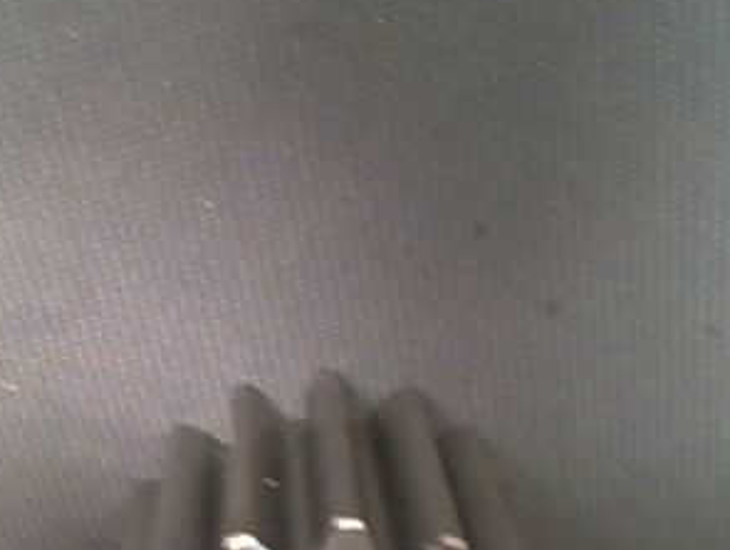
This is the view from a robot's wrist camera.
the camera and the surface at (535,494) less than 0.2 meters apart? Yes.
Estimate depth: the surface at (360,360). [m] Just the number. 0.096
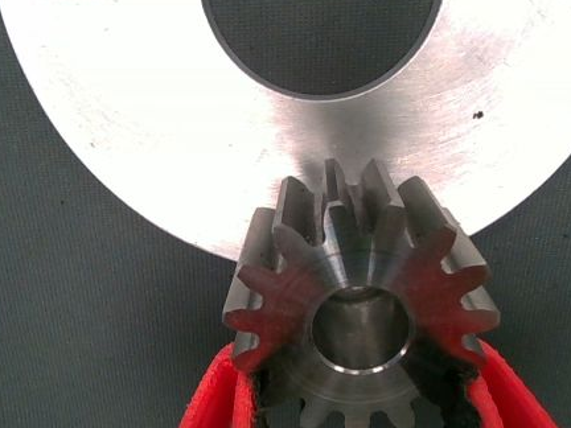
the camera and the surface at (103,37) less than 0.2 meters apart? Yes.
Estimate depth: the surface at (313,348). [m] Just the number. 0.080
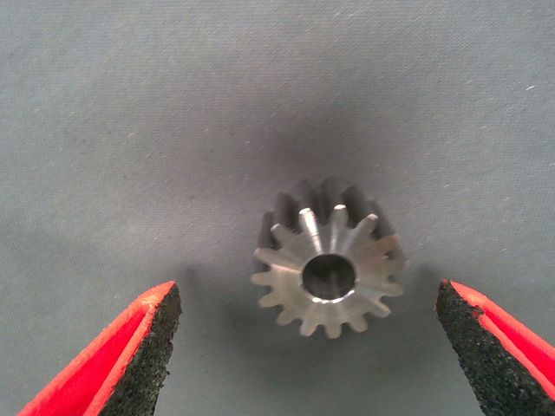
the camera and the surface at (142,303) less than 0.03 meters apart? No.
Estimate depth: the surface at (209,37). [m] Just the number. 0.091
